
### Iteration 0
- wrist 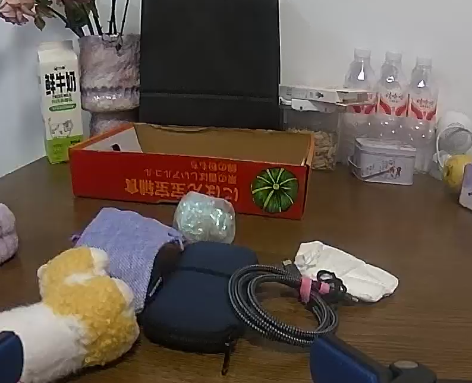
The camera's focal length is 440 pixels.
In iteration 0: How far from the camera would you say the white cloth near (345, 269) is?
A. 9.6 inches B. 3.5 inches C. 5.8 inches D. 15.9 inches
D
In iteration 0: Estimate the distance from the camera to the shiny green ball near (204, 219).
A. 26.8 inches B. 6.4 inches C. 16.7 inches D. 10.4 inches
C

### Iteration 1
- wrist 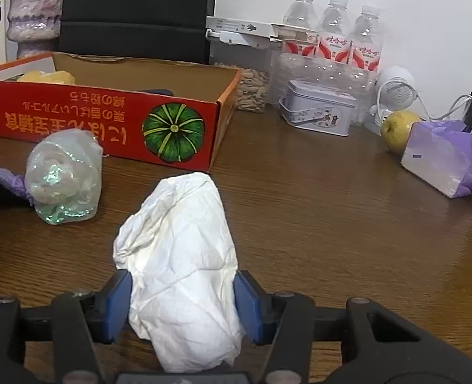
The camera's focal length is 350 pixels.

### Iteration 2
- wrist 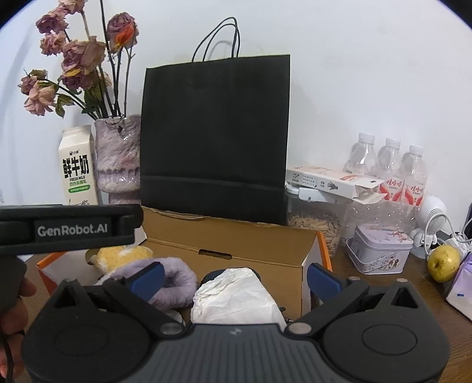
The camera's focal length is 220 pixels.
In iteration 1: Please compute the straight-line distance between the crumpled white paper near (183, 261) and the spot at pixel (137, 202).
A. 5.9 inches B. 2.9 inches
A

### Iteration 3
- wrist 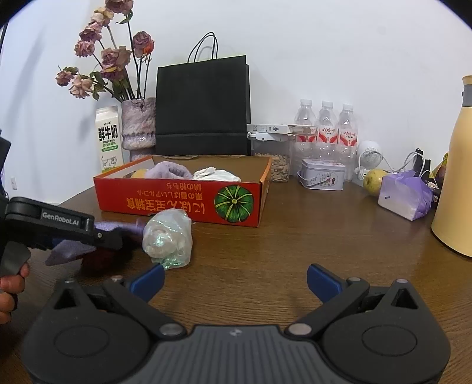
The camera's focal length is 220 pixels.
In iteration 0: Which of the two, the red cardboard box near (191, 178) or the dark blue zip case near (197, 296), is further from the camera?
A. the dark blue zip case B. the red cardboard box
B
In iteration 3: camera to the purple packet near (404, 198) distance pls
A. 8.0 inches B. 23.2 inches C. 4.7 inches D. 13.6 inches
D

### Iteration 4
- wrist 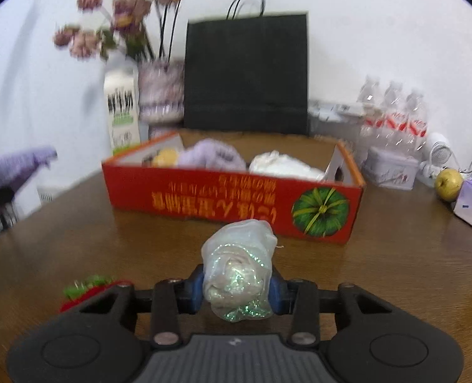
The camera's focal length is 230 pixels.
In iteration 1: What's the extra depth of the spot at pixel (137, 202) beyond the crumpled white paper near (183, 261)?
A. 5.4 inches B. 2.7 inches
A
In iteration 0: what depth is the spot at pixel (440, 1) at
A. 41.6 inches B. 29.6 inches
B

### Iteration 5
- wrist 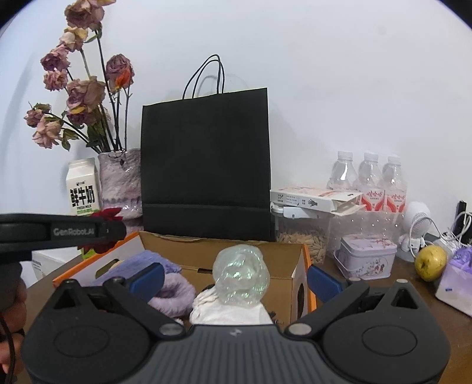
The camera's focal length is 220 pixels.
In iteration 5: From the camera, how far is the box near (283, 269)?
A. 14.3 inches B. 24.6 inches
A
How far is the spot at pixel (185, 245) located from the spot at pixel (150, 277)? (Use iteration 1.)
0.8 inches.
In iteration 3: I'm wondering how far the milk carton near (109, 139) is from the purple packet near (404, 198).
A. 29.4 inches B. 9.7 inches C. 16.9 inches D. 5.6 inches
A
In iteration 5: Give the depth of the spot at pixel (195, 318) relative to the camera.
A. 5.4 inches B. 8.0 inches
B
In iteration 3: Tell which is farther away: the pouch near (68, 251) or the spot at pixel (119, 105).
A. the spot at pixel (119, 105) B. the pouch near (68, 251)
A
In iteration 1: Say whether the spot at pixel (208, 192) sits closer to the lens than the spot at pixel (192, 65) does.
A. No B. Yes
B
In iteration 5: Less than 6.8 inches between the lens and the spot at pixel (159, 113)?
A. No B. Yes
A
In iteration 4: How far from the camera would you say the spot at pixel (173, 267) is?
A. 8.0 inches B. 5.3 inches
A
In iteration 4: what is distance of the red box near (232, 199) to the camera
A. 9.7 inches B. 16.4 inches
A
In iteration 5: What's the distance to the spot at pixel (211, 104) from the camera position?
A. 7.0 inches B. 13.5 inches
B
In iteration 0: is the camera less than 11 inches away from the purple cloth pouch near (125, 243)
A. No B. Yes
A
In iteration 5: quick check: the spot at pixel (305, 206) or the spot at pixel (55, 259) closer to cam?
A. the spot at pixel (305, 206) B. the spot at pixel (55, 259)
A
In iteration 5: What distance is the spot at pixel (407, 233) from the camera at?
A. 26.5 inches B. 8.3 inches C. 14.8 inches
C
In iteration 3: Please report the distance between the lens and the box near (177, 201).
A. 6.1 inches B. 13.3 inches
B
